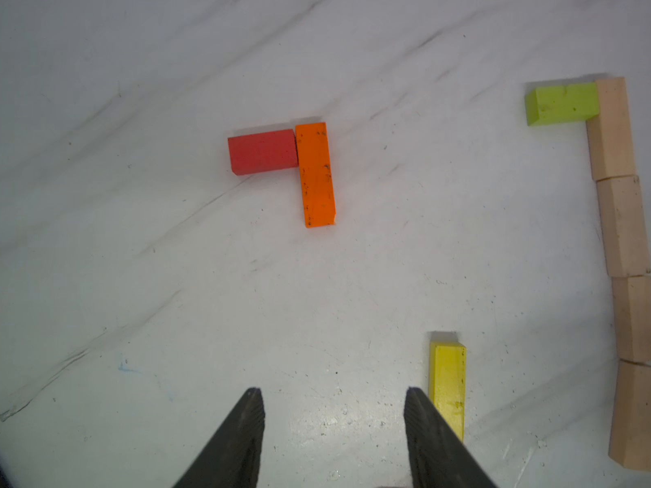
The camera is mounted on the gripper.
measured distance the spot at pixel (71, 58) to the spot at pixel (504, 389) (centimeters): 50.2
the spot at pixel (353, 116) camera depth (centimeters): 26.3
the spot at pixel (164, 204) distance from lens (centimeters): 25.8
